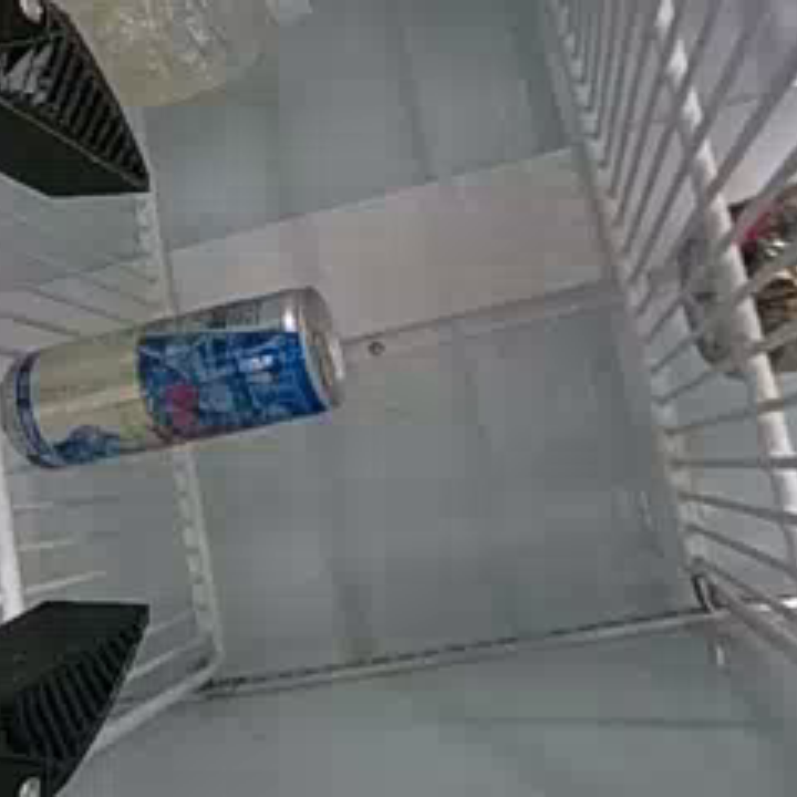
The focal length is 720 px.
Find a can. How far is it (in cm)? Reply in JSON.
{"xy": [230, 370], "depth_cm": 27.5}
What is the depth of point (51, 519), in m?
0.452
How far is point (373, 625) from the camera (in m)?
0.437
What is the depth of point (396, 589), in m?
0.438
